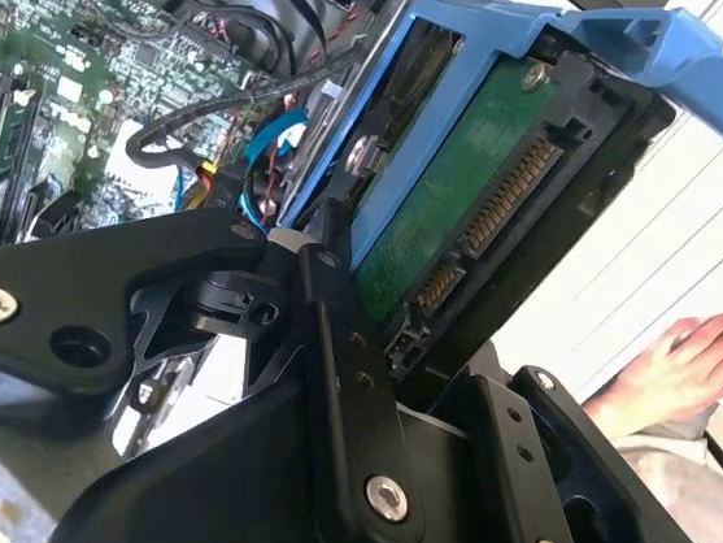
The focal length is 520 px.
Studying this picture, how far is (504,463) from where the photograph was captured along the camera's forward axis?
0.277ft

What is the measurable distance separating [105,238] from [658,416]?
68.7cm

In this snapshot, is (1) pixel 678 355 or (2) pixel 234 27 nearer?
(2) pixel 234 27

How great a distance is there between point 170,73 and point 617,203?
32.7cm

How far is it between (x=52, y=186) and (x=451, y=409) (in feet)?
1.16

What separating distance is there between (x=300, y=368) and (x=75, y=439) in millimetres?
37

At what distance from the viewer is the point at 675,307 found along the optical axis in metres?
0.44

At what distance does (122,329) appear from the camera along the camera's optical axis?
0.07 metres

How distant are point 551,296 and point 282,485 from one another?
0.40 meters

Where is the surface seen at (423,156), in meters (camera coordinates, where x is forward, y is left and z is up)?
(0.121, -0.015, 0.027)

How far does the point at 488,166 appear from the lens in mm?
100

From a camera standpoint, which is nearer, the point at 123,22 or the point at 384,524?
the point at 384,524

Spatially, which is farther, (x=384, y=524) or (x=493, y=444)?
(x=493, y=444)

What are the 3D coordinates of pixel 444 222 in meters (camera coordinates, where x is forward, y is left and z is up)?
(0.107, -0.017, 0.010)

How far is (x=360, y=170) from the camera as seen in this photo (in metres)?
0.16

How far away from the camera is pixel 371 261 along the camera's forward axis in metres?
0.13

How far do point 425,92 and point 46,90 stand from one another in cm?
29.4

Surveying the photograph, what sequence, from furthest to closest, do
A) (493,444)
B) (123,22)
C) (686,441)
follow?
(686,441), (123,22), (493,444)

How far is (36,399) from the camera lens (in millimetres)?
62

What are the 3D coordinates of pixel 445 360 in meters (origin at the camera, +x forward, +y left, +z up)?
(0.111, -0.018, -0.019)

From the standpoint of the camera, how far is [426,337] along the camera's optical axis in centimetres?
10.9

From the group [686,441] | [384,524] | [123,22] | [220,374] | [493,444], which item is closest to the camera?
[384,524]

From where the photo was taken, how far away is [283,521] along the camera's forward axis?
0.06m
